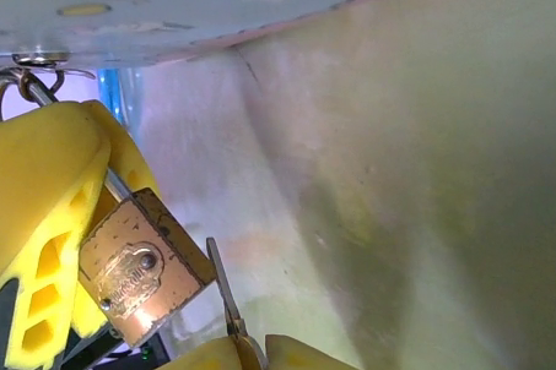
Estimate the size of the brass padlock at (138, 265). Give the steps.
True size ≈ 2.5 cm
Opposite edges: (101, 221), (175, 310)
Size in the image = √((175 − 101)² + (310 − 221)²) = 116 px
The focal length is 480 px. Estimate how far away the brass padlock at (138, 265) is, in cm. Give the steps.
Depth = focal length × true size / size in the image = 480 × 2.5 / 116 = 10.3 cm
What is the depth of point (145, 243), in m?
0.10
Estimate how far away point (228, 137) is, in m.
0.15
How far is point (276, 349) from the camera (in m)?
0.08
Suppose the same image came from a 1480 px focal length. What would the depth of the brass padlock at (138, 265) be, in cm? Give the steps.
Depth = focal length × true size / size in the image = 1480 × 2.5 / 116 = 31.9 cm
